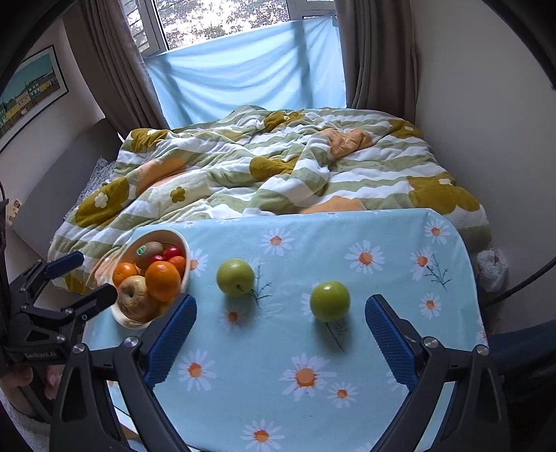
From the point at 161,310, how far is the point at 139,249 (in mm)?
130

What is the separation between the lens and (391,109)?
110.3 centimetres

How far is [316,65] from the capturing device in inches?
43.21

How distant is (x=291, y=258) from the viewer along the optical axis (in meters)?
0.331

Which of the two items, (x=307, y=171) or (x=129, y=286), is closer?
(x=129, y=286)

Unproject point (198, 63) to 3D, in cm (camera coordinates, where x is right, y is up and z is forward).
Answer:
(-53.8, 112.0, 107.1)

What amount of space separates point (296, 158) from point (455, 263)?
68.0 cm

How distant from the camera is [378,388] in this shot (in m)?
0.186

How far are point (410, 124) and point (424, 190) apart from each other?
0.656 metres

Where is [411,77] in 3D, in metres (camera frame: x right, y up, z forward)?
(0.773, 0.887, 0.842)

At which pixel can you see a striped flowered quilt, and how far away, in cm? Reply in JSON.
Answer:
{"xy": [271, 163], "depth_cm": 74.4}

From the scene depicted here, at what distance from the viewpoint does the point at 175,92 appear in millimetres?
1223

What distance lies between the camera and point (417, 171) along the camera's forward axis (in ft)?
2.036

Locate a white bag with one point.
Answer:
[492, 266]

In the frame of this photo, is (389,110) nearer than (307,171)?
No

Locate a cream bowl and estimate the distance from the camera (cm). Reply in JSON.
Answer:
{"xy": [184, 243], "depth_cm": 34.0}

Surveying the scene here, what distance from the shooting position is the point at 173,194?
75.8 centimetres

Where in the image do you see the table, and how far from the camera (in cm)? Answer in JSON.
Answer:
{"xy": [361, 360], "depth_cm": 21.6}

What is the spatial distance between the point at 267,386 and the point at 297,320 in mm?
100

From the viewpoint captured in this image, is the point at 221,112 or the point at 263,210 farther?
the point at 221,112

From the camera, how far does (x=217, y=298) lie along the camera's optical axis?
12.08 inches
